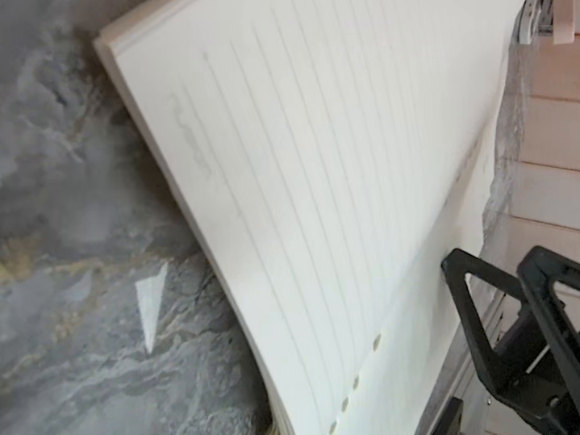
Prompt: What's the depth to the point at [451, 125]? (in inches) Tell me briefly.
Response: 10.4 inches, roughly.

Prompt: If I'm looking through this camera, how far away is the point at [206, 13]? (in inches) Tell me briefly.
Response: Looks like 4.5 inches.

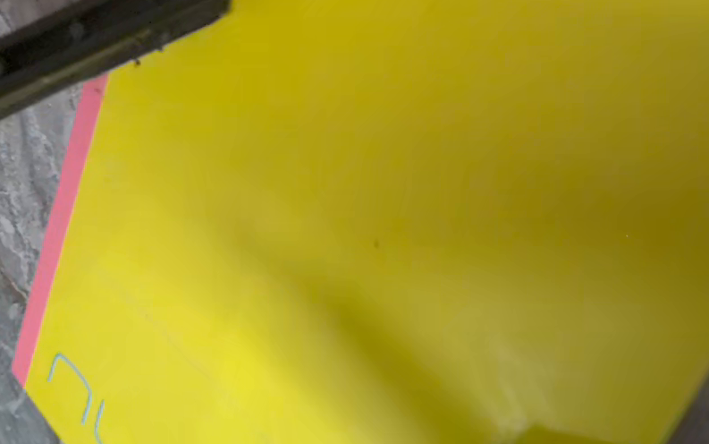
Prompt: What's the depth to the point at [412, 357]? (in inches) Tell me briefly.
Response: 5.0 inches, roughly.

Prompt: If I'm looking through this camera, how far away is the point at [146, 43]? (in inches) Tell me briefly.
Response: Looks like 3.9 inches.

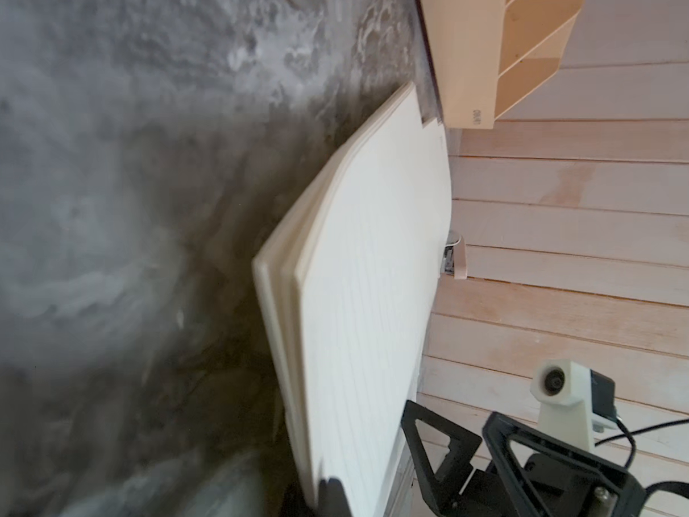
Prompt: What's the depth to the point at [135, 355]? (in inches) Tell me briefly.
Response: 2.6 inches, roughly.

Prompt: If I'm looking through this camera, how far away is the point at [193, 315]? (in inches) Tell me briefly.
Response: Looks like 3.2 inches.

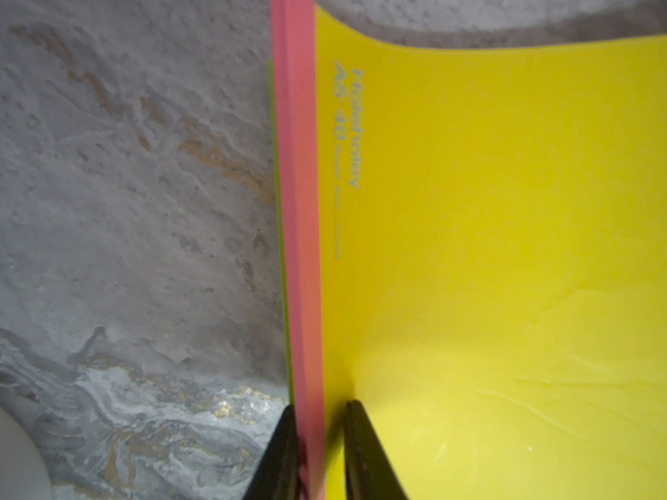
Prompt: What's the depth to the point at [265, 466]? (in inches) Tell me briefly.
Response: 2.6 inches, roughly.

Prompt: If I'm looking through this camera, how far away is the point at [382, 304]? (in inches) Tell me briefly.
Response: Looks like 3.8 inches.

